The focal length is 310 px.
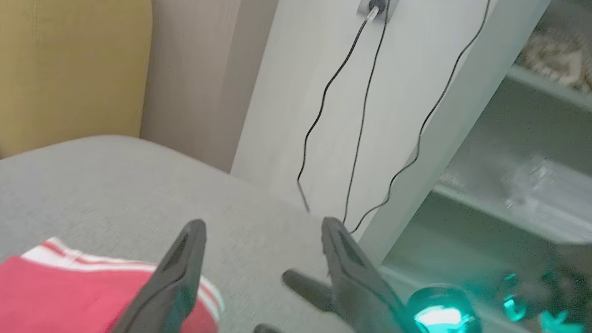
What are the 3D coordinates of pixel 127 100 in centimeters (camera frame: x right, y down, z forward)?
(-39.7, -15.8, 69.8)

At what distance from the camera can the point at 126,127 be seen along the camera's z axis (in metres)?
0.724

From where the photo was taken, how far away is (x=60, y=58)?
49.8 centimetres

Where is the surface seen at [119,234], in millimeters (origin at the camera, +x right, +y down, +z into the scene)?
(-183, 70, 291)

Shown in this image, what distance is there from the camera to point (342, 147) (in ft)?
3.167

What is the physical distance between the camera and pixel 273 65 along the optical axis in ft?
3.142

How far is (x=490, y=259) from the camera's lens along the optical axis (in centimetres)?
97.7

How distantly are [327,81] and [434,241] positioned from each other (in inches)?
23.16

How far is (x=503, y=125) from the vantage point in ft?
2.769

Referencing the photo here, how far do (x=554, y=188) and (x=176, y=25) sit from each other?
0.973m

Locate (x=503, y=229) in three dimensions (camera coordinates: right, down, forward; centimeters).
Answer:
(61.4, 19.1, 94.6)

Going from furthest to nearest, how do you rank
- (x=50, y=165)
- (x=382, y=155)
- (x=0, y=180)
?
(x=382, y=155) > (x=50, y=165) > (x=0, y=180)

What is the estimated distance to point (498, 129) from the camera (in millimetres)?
848

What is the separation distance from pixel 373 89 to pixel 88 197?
753mm

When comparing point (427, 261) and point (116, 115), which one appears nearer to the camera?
point (116, 115)

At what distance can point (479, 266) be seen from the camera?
3.240 feet

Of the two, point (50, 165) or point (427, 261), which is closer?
point (50, 165)

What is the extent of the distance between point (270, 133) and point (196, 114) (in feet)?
0.954

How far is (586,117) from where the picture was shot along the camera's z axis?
2.660 feet

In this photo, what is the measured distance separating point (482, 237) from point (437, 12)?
642 millimetres

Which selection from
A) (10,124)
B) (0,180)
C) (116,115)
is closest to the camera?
(0,180)

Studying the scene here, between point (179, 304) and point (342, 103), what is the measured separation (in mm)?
899

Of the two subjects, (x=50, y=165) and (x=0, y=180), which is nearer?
(x=0, y=180)
